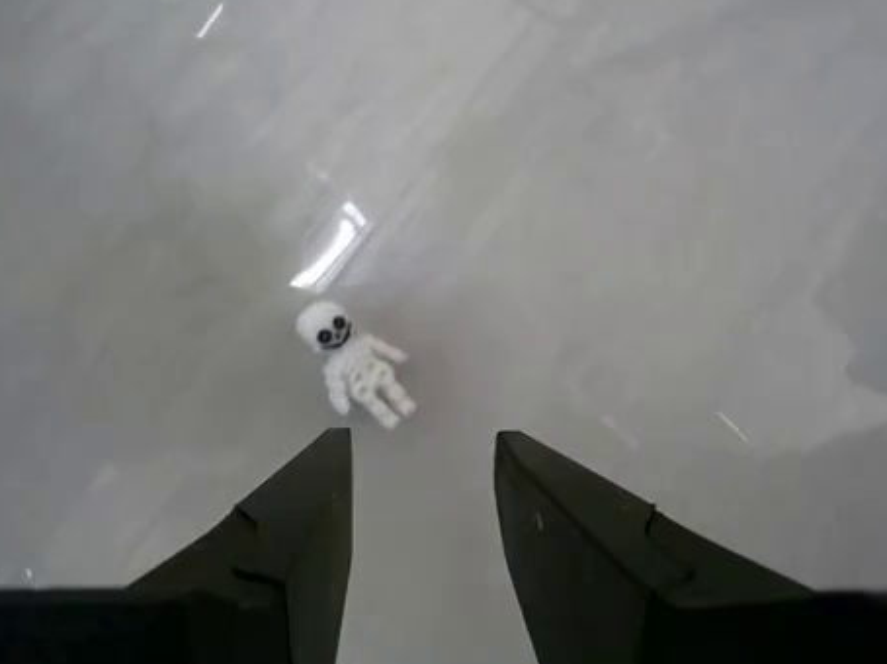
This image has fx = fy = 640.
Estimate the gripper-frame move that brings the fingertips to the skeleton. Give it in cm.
1.4 centimetres left, then 0.1 centimetres up, then 4.5 centimetres forward
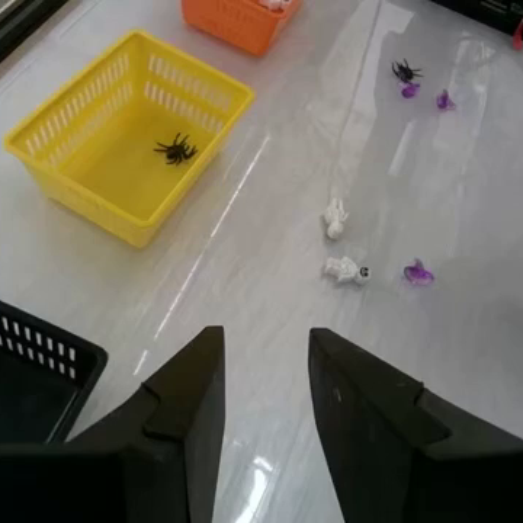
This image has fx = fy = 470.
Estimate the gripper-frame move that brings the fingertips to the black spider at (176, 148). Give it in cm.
5.2 centimetres left, then 1.5 centimetres up, then 29.6 centimetres forward
